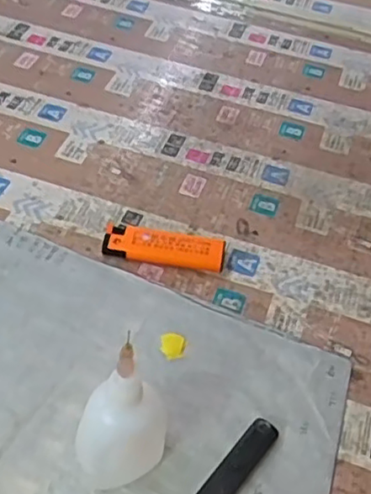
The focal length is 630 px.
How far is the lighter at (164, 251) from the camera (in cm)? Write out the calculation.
Opposite edges: (103, 238), (224, 258)
Actual span ~ 8.3 cm
Span in the image = sqrt((224 - 103)**2 + (258 - 238)**2) = 123 px
Distance from the camera = focal length * actual span / span in the image = 630 * 8.3 / 123 = 42.5 cm
